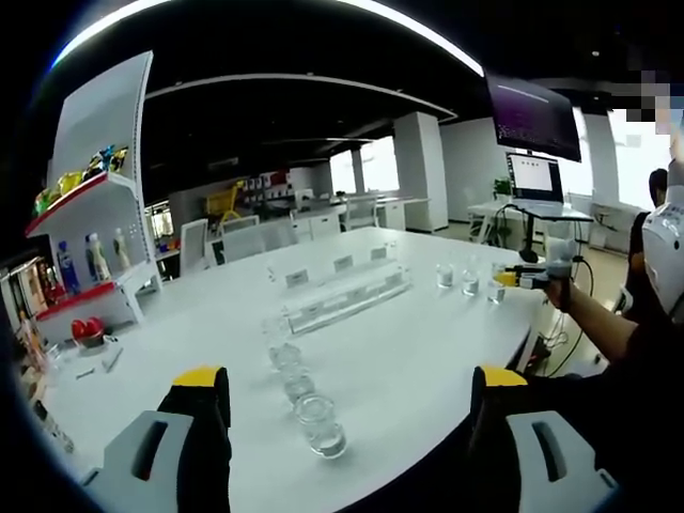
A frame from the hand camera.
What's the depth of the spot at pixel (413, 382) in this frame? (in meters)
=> 0.29
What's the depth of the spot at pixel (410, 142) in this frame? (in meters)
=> 4.16
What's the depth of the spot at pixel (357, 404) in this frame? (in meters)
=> 0.27
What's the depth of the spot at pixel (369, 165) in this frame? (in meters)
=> 5.54
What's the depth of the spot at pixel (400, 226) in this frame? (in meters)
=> 3.51
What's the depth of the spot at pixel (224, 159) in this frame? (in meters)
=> 4.67
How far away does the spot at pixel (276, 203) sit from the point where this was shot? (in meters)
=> 5.40
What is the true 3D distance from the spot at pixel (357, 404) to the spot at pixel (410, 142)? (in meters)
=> 4.89
